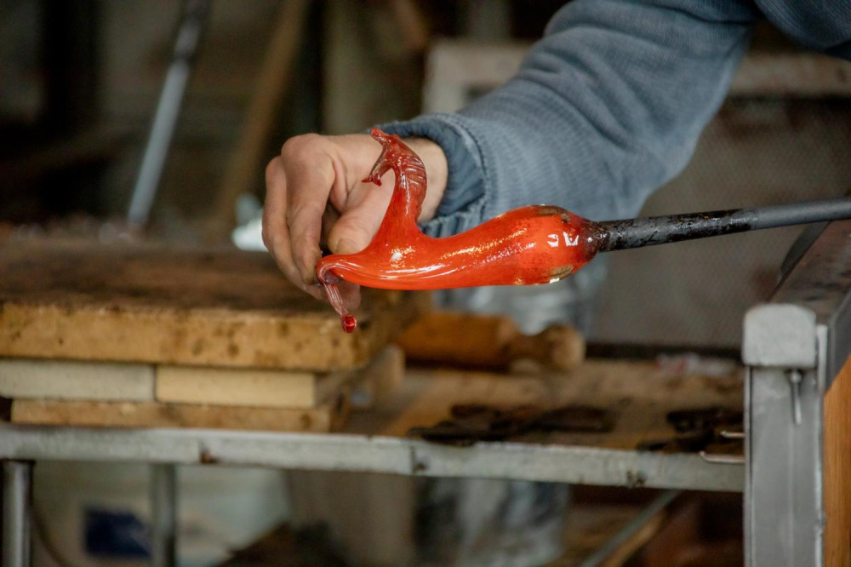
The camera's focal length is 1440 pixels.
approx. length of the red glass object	22.0 cm
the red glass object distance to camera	116.0 cm
